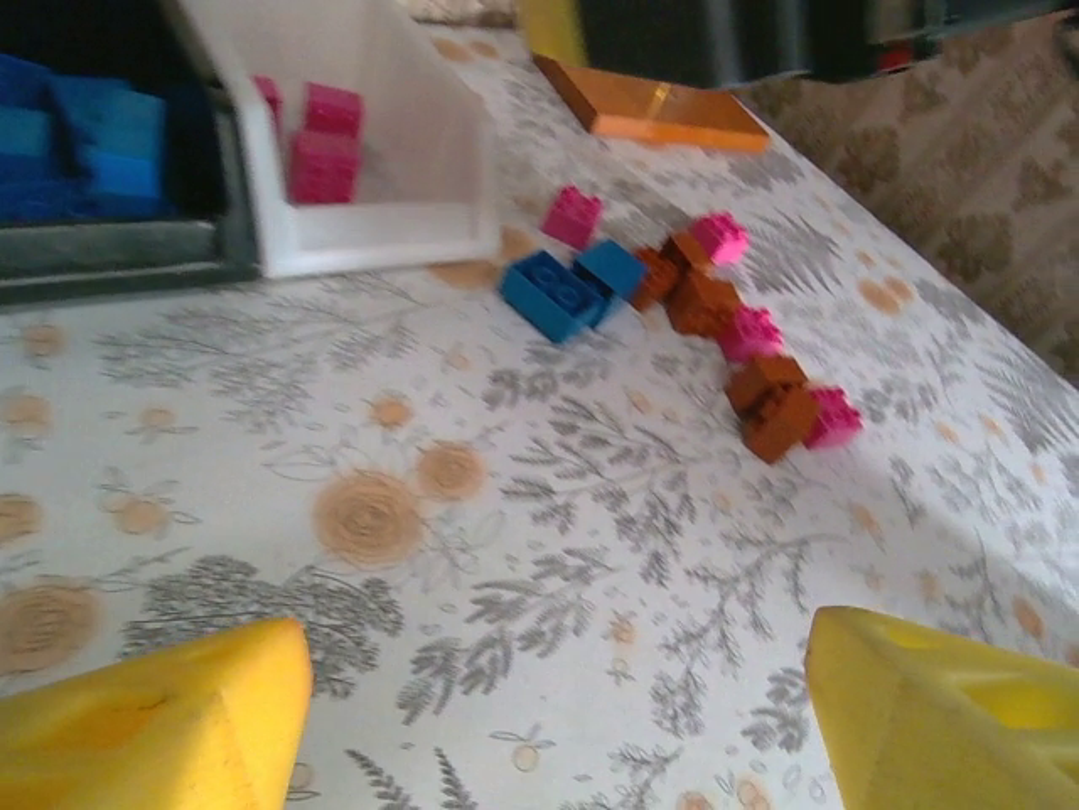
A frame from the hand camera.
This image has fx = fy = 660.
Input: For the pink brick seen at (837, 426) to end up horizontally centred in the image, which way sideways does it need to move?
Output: Left.
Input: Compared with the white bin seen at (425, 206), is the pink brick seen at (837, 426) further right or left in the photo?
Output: Right.
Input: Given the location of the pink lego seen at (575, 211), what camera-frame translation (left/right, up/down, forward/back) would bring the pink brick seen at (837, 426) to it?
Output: 0.15 m to the left, 0.13 m up, 0.04 m forward.
